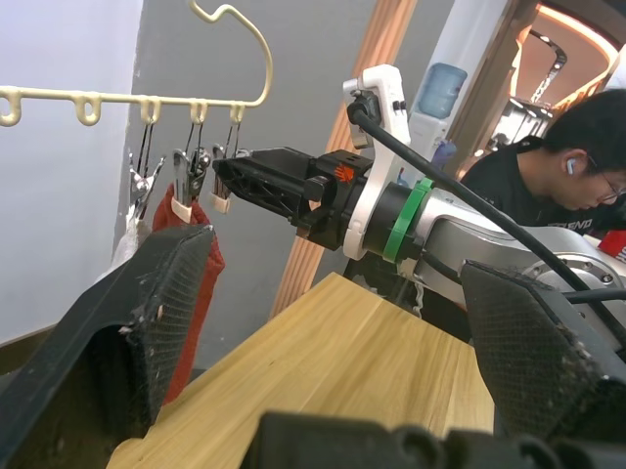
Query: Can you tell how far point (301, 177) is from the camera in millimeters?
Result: 238 mm or so.
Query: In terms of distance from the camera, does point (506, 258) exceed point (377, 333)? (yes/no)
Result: No
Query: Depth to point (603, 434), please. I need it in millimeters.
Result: Point (603, 434) sits about 62 mm away.
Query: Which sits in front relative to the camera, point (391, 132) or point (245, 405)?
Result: Point (391, 132) sits closer.
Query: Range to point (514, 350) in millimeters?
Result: Point (514, 350) sits about 81 mm away.
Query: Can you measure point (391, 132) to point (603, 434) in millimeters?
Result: It's about 177 mm.
